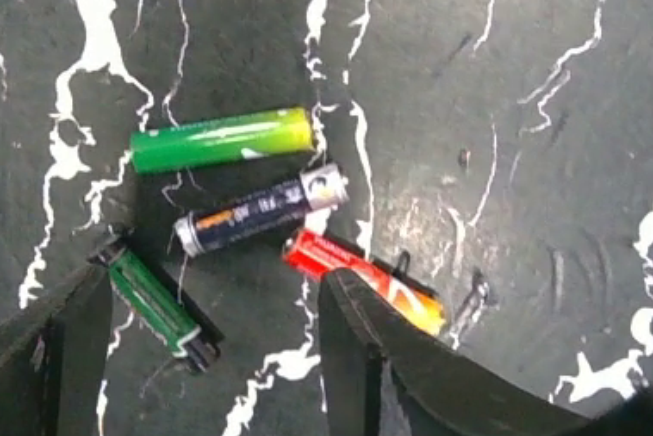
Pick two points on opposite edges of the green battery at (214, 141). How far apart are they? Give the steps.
Physical size ≈ 4.3 cm
Endpoints: (131, 154), (310, 127)
Size in pixels = √((310 - 131)² + (154 - 127)²) = 181 px
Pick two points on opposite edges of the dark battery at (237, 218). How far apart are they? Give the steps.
Physical size ≈ 4.2 cm
Endpoints: (179, 240), (345, 180)
Size in pixels = √((345 - 179)² + (240 - 180)²) = 177 px
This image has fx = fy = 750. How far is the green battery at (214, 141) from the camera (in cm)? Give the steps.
Depth = focal length · physical size / size in pixels = 750 · 4.3 / 181 = 17.8 cm
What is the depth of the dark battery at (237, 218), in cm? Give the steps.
Depth = focal length · physical size / size in pixels = 750 · 4.2 / 177 = 17.8 cm
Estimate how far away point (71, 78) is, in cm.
18.2
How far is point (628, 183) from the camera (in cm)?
18.5
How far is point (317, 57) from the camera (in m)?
0.178
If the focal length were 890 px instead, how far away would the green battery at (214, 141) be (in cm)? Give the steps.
Depth = focal length · physical size / size in pixels = 890 · 4.3 / 181 = 21.1 cm
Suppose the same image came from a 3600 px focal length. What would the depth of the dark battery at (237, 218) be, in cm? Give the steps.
Depth = focal length · physical size / size in pixels = 3600 · 4.2 / 177 = 85.4 cm
